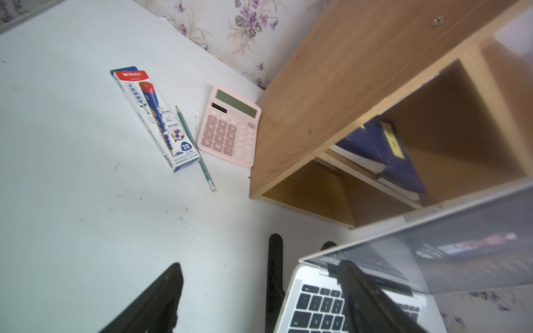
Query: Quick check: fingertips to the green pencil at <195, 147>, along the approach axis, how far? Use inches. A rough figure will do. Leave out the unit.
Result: 10
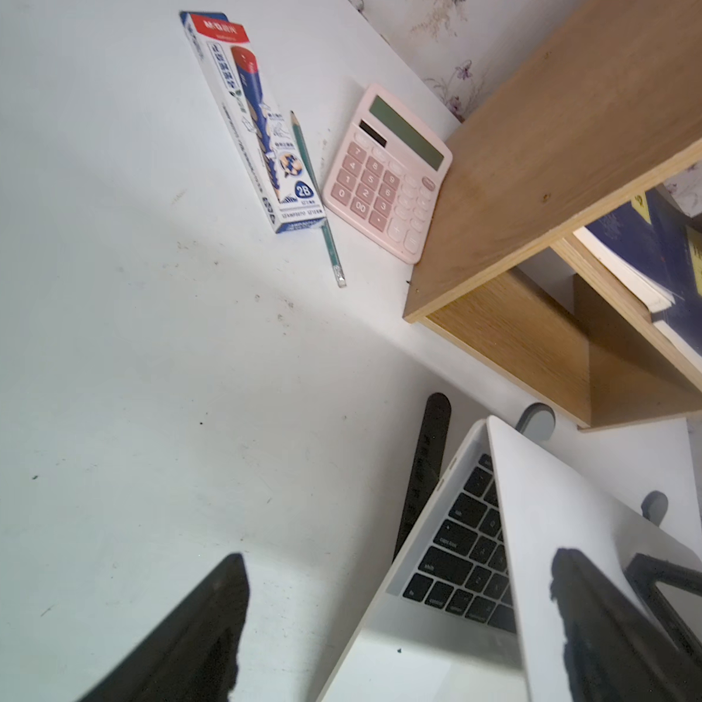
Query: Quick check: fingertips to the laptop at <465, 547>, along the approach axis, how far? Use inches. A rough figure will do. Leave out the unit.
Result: 5
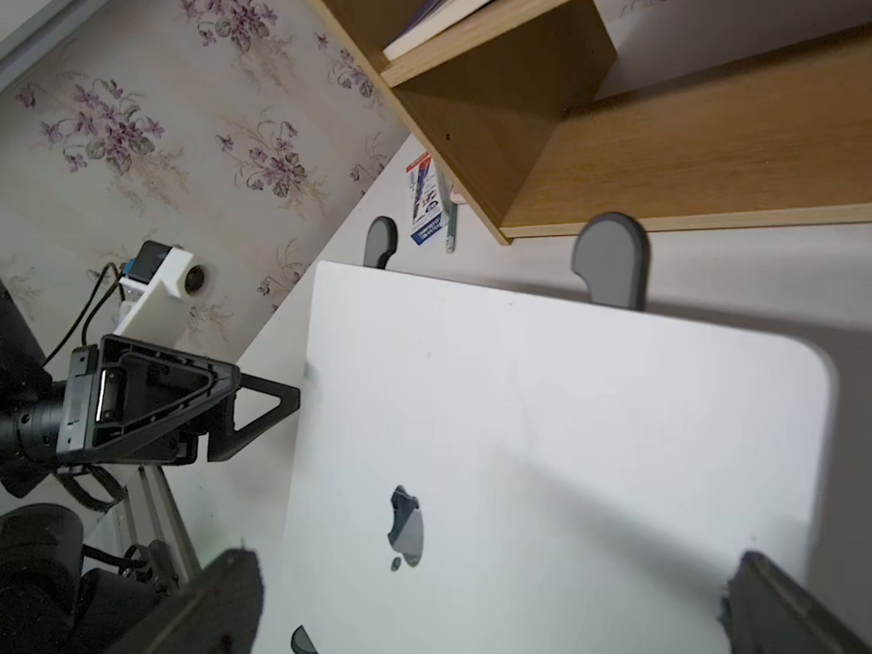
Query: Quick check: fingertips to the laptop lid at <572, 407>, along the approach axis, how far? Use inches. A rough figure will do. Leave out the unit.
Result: 2
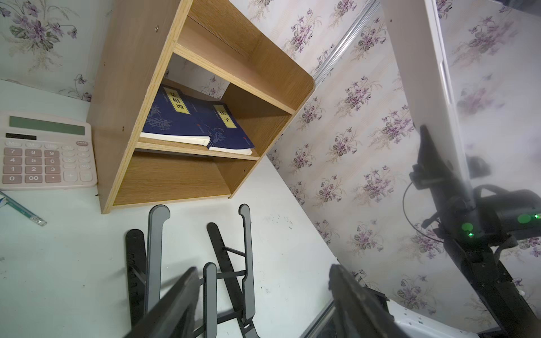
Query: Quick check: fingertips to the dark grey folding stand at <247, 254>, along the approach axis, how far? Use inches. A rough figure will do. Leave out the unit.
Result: 8
